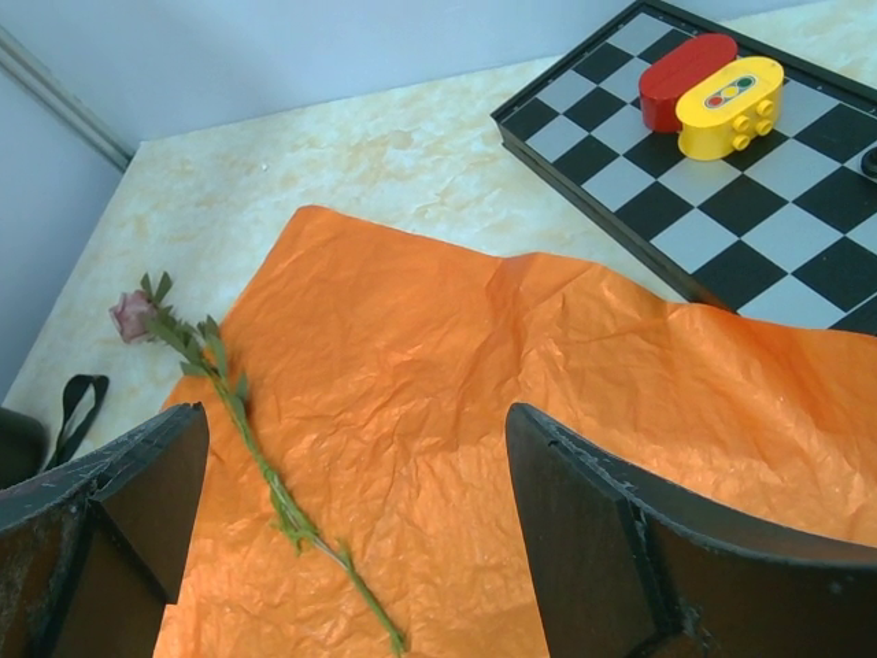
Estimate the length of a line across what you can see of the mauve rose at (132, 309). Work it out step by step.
Real size: about 5.1 cm
Edges: (125, 294), (145, 337)
Size in pixels = sqrt((145 - 125)^2 + (337 - 294)^2) = 47 px
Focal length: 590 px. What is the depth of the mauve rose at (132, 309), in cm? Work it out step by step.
Distance from the camera = focal length * real size / size in pixels = 590 * 5.1 / 47 = 64.0 cm
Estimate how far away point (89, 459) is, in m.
0.103
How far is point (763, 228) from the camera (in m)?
0.352
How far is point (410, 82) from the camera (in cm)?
64.2
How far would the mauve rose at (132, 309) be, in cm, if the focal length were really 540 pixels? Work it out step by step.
Distance from the camera = focal length * real size / size in pixels = 540 * 5.1 / 47 = 58.6 cm
